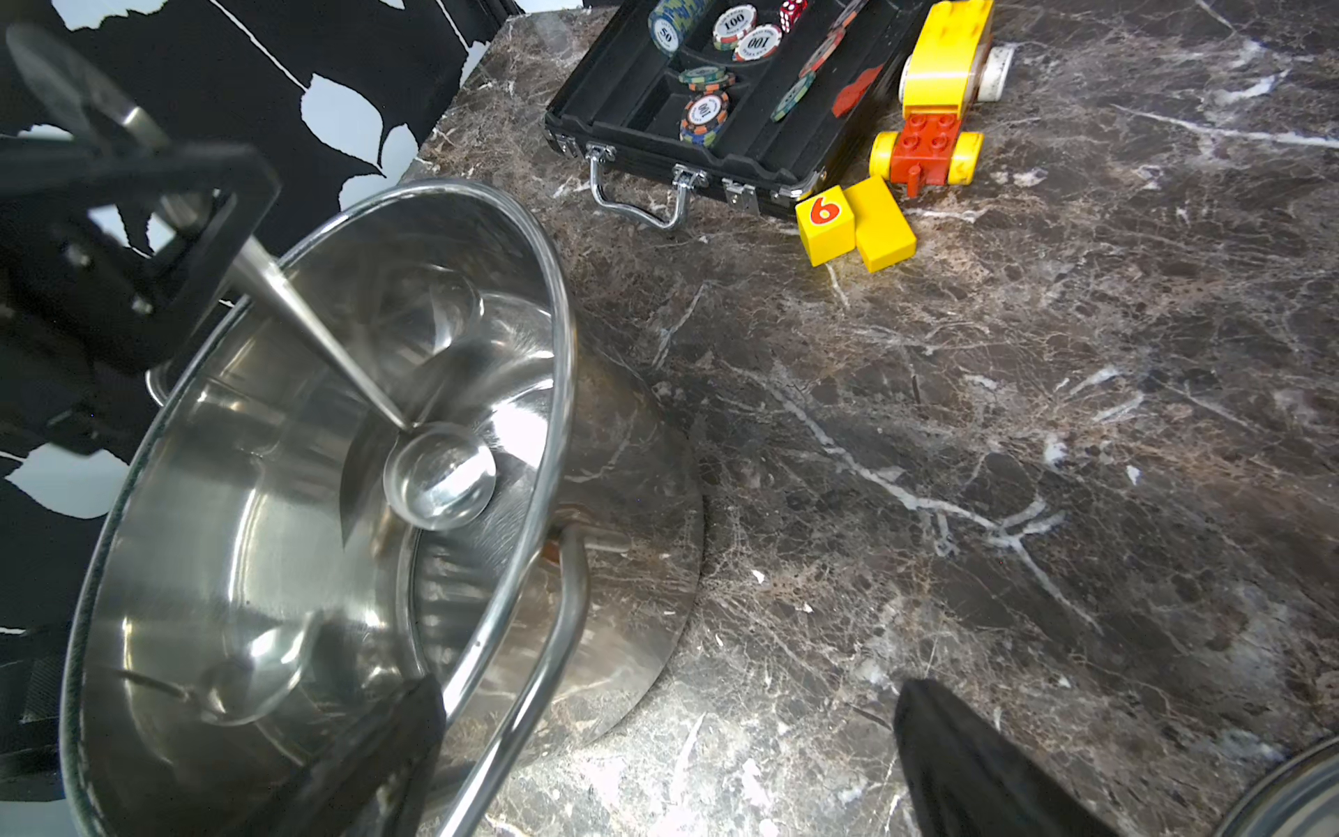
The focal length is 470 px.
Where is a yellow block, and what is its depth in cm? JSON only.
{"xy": [886, 239], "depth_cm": 29.2}
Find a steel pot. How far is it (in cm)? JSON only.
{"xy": [253, 533], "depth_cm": 26.8}
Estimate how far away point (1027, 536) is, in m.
0.227
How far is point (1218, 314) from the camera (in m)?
0.229
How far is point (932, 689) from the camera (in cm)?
8.6
